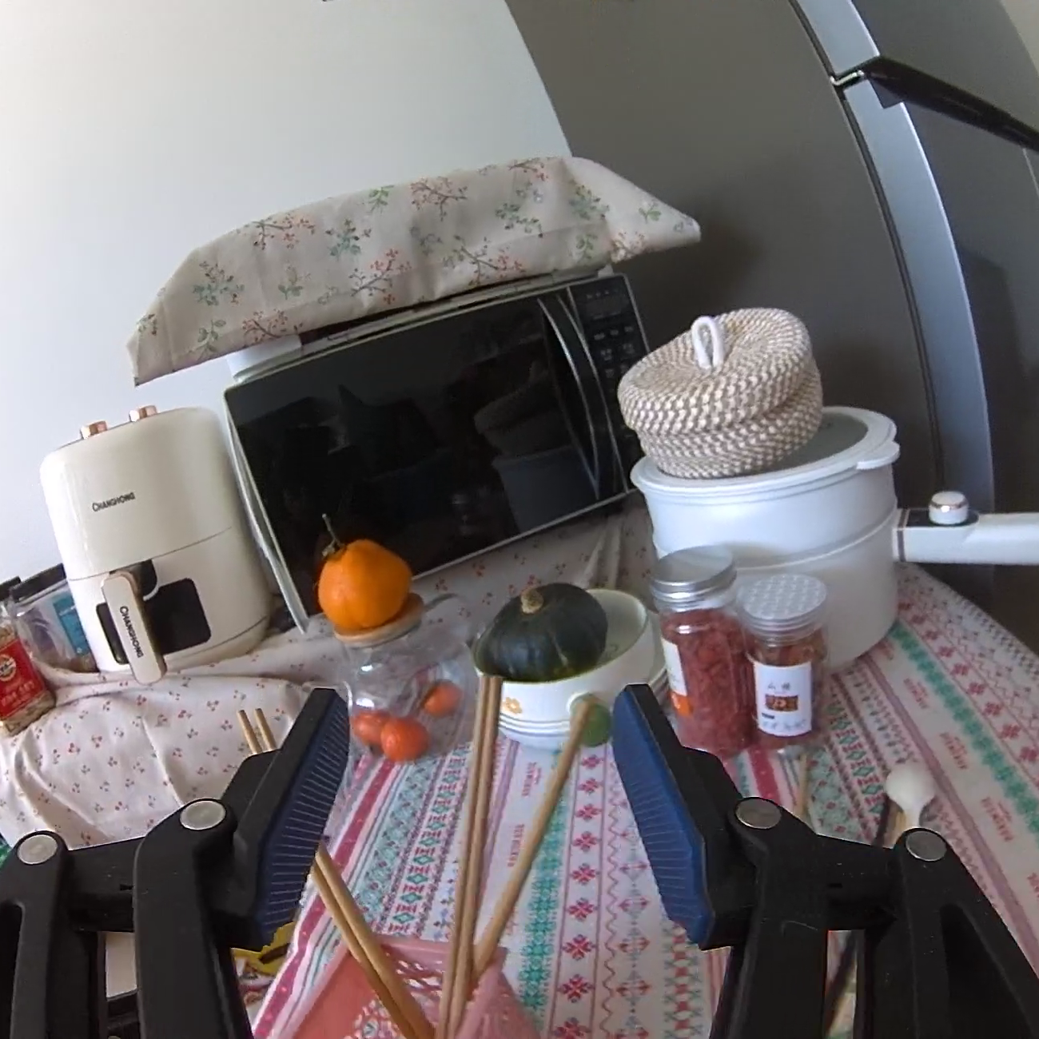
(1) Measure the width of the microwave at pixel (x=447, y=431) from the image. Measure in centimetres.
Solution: 26.2 cm
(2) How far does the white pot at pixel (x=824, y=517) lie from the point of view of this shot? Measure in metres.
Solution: 0.369 m
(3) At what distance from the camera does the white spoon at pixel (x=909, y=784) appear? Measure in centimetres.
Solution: 26.9 cm
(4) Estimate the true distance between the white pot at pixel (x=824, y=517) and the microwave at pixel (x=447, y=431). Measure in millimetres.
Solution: 368 mm
